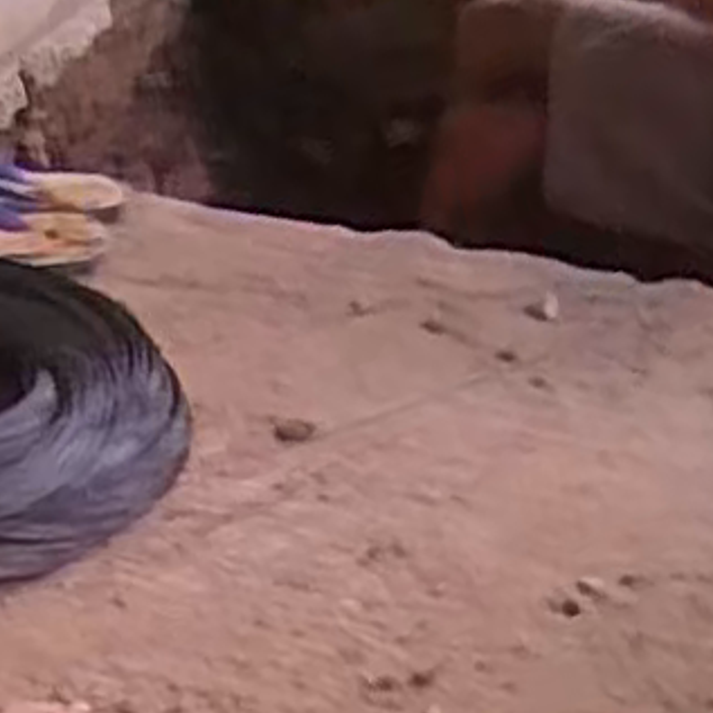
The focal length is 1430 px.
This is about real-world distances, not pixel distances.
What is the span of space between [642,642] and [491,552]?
0.362ft

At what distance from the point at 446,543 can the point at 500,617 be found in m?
0.071

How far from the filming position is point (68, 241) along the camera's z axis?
115.6cm

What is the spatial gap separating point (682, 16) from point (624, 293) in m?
0.269

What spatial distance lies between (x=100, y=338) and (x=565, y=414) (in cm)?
35.0

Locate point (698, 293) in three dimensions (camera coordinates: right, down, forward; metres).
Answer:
(0.293, -0.052, 1.277)

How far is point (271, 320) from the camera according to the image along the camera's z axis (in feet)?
3.853

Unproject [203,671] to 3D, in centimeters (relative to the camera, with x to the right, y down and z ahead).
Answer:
(-8.8, 18.2, 81.6)

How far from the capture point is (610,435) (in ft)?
3.520

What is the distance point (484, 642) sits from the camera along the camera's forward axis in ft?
2.845

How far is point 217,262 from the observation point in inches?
47.40

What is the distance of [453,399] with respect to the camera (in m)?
1.089

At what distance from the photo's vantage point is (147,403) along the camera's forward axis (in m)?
0.947

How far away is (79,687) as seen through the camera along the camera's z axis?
790 mm

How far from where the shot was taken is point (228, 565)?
890mm

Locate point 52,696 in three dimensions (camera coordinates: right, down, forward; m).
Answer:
(-0.170, 0.190, 0.782)
